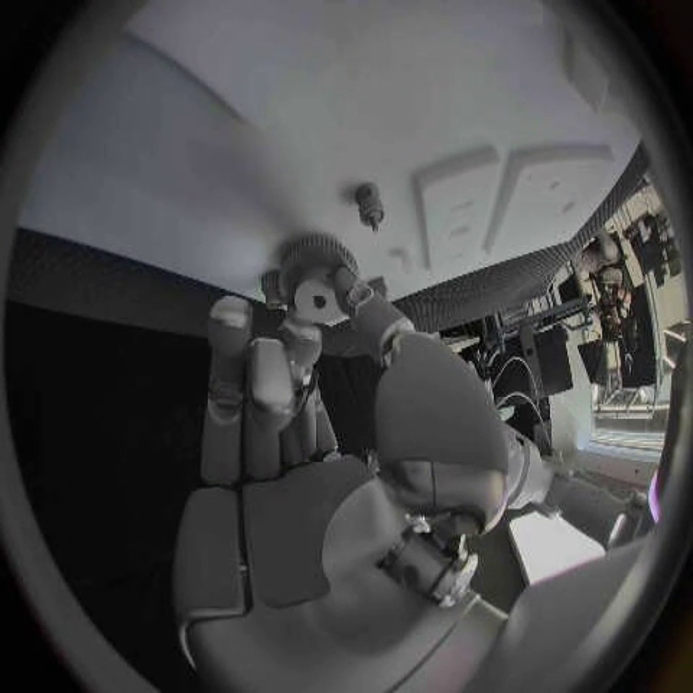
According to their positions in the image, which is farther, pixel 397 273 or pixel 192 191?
pixel 397 273

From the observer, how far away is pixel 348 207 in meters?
0.104

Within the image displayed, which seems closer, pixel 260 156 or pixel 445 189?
pixel 260 156

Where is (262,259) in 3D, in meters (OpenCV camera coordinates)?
(-0.058, -0.051, 0.129)

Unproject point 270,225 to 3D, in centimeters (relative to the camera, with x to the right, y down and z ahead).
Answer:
(-4.2, -5.8, 10.3)

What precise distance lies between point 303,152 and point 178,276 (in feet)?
0.399

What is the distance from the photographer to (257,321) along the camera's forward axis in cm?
23.9

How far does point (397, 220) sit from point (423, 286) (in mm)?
132

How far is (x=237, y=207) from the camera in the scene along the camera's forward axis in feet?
0.277

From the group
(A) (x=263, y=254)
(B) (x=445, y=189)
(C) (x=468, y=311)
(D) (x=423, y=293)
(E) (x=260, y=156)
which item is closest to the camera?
(E) (x=260, y=156)

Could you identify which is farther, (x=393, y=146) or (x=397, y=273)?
(x=397, y=273)

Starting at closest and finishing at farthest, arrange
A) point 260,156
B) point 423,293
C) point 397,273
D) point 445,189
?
point 260,156
point 445,189
point 397,273
point 423,293

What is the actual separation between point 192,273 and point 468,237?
8.74 inches

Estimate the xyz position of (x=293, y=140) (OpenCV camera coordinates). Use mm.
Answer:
(-20, -69, 63)

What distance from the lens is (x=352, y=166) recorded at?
80 millimetres

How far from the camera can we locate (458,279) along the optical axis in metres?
0.237

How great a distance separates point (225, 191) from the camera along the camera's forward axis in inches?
2.90

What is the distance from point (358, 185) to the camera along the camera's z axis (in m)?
0.090

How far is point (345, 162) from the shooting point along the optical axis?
0.252 ft

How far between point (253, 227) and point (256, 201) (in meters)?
0.018

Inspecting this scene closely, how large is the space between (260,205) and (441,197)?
0.103m

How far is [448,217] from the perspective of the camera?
0.357 feet

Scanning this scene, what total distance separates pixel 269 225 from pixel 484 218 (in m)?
0.155
